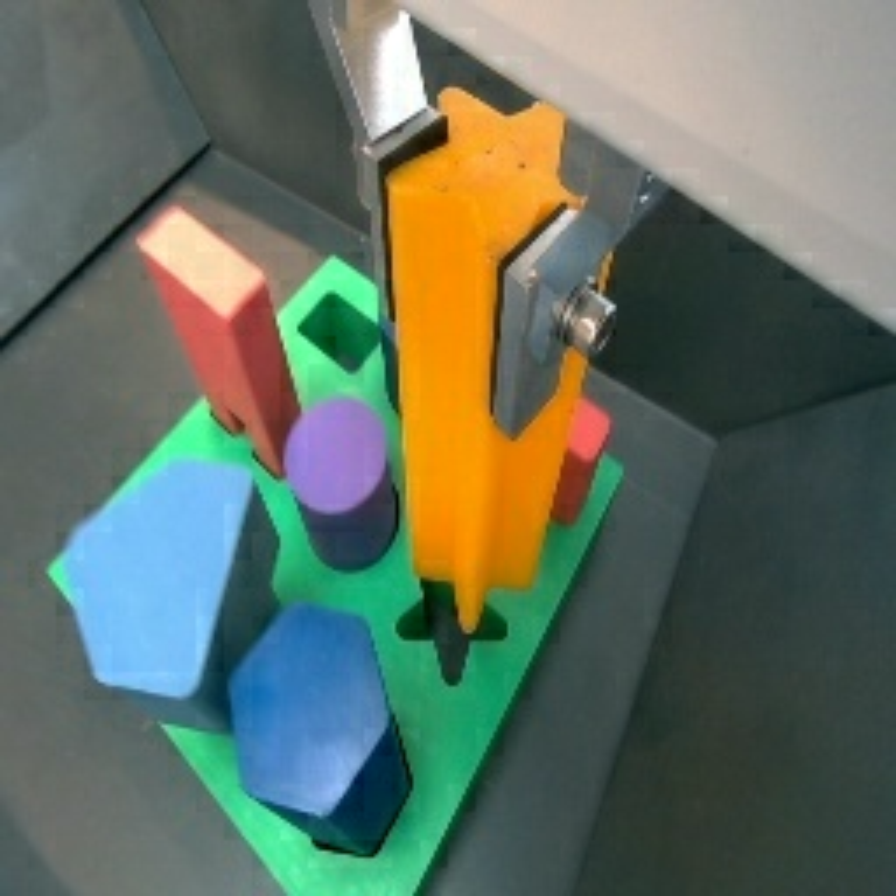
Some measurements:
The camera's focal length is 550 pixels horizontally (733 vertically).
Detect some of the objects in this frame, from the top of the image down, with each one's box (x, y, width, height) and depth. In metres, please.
red rectangular block: [136, 206, 162, 270], 0.235 m
green shape sorter board: [122, 259, 501, 637], 0.256 m
red rectangular block: [553, 396, 59, 129], 0.264 m
purple cylinder: [284, 399, 115, 171], 0.262 m
blue hexagonal block: [63, 462, 213, 270], 0.181 m
blue hexagonal block: [231, 606, 179, 248], 0.162 m

